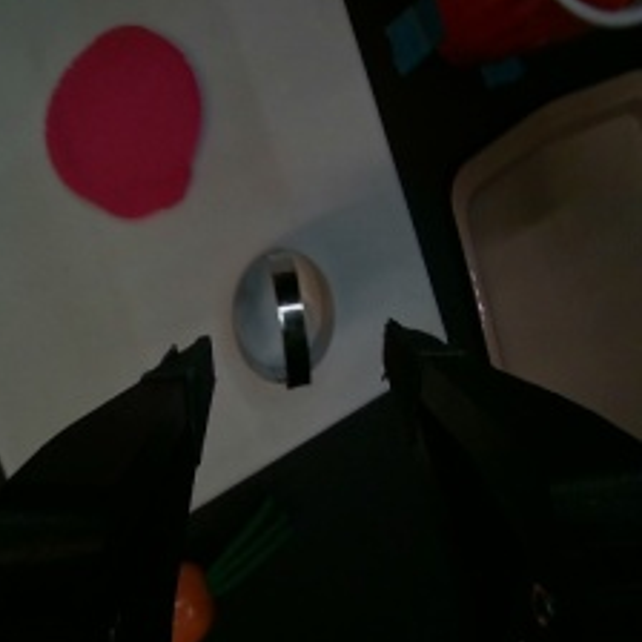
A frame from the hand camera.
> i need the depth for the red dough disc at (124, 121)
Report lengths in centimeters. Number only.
25.4
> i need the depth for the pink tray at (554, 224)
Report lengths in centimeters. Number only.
28.4
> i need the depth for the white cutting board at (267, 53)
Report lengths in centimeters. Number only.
26.5
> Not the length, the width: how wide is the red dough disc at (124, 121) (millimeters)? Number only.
86
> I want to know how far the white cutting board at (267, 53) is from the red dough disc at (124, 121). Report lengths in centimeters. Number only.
8.9
